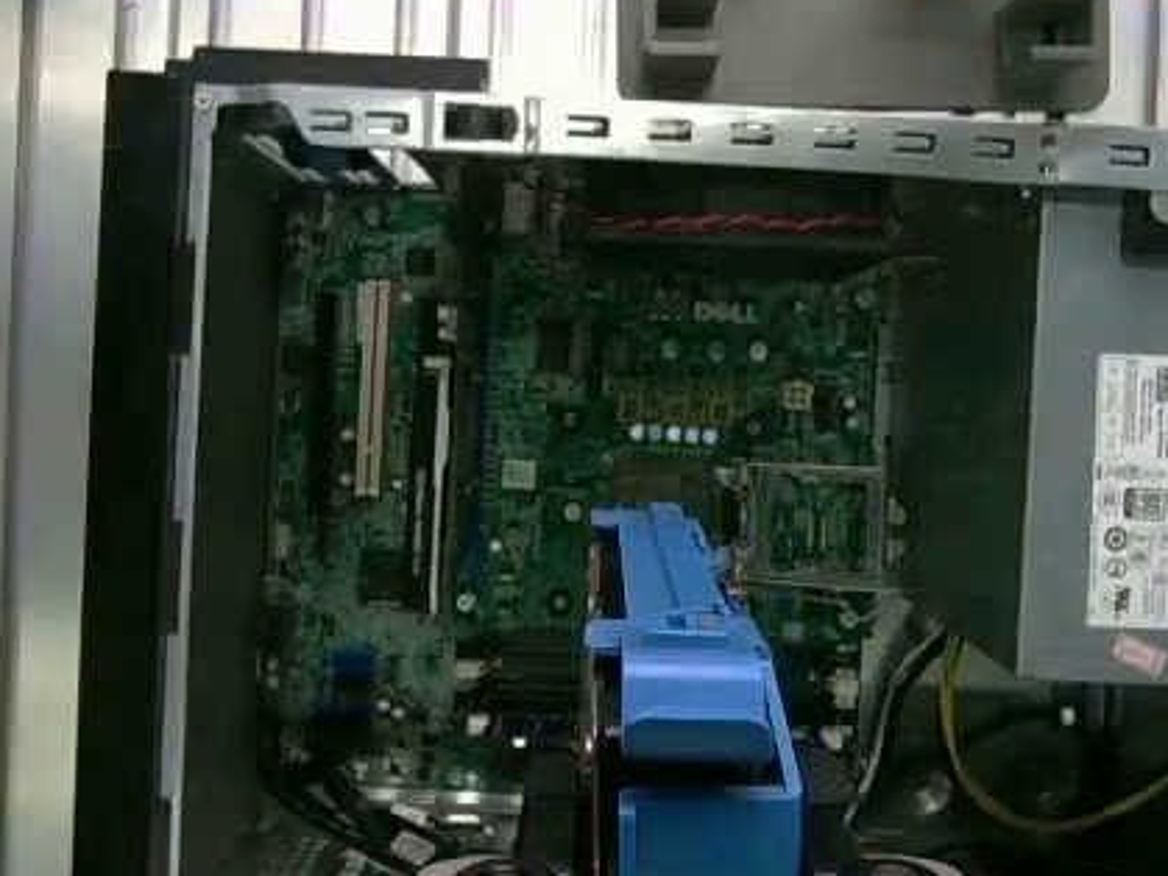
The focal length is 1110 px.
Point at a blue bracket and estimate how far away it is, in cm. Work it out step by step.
Location: (709, 802)
Edges: (623, 771), (792, 756)
Apparent size = sqrt((792 - 623)^2 + (771 - 756)^2) = 170 px
Actual size: about 2.0 cm
Depth = focal length * actual size / apparent size = 1110 * 2.0 / 170 = 13.1 cm
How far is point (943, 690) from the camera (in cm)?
43.1
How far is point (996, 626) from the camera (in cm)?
33.0
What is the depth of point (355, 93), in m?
0.295
